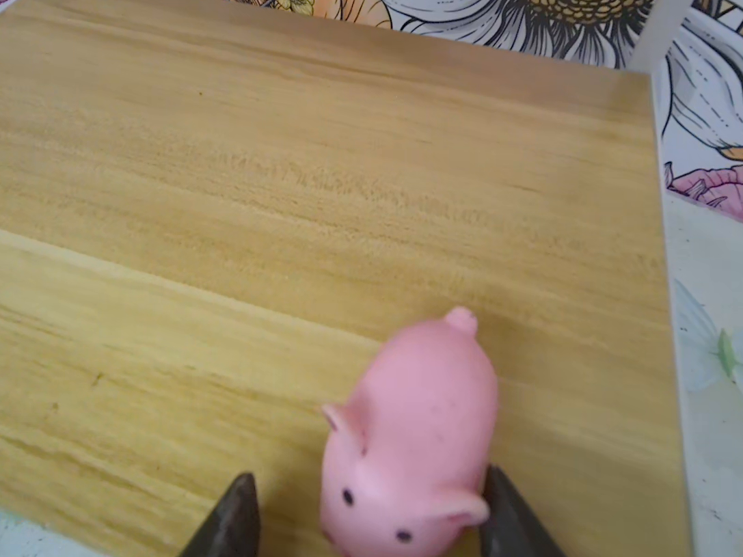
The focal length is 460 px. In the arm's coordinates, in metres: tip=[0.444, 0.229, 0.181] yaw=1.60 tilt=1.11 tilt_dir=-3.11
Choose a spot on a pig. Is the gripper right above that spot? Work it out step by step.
Pig: pixel (411, 440)
Where the gripper would land: (364, 497)
Gap right in the image ≈ 0.009 m
Gap up in the image ≈ 0.007 m
Image right, in the arm's axes = (cos(yaw), sin(yaw)) = (cos(1.60), sin(1.60)) = (-0.029, 1.000)
Image up, in the arm's axes = (-sin(yaw), cos(yaw)) = (-1.000, -0.029)
Move = gap right × image right + gap up × image up = 0.009 × (-0.029, 1.000) + 0.007 × (-1.000, -0.029) = (-0.007, 0.009) m
Goal = tip + move = (0.444, 0.229) + (-0.007, 0.009) = (0.437, 0.238) m
Length of the move = √((-0.007)² + 0.009²) = 0.011 m
Lined up (within 0.02 m)? 0.011 < 0.02, so yes
